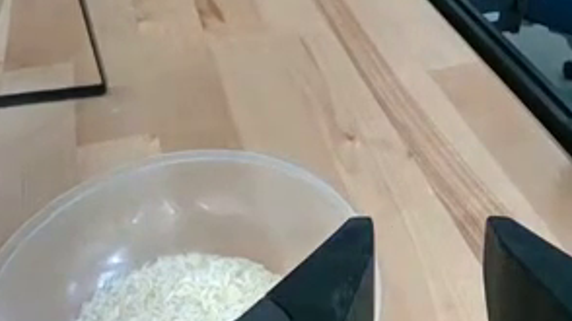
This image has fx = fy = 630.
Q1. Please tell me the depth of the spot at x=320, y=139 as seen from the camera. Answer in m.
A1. roughly 0.438m

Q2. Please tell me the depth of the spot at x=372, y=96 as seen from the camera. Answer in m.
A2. roughly 0.470m

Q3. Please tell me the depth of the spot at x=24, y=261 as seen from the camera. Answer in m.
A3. roughly 0.314m

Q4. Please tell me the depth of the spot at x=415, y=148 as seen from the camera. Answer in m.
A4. roughly 0.428m

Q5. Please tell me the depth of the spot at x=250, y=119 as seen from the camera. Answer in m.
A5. roughly 0.459m

